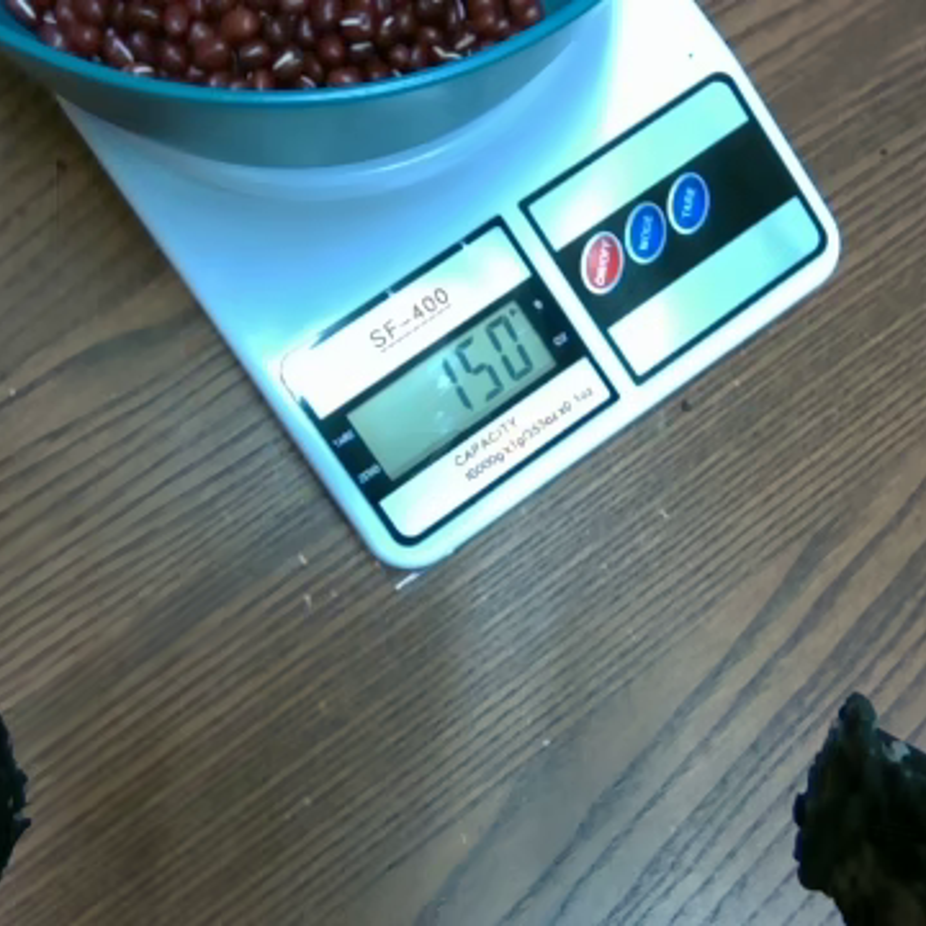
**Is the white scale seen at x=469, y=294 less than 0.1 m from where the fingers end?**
no

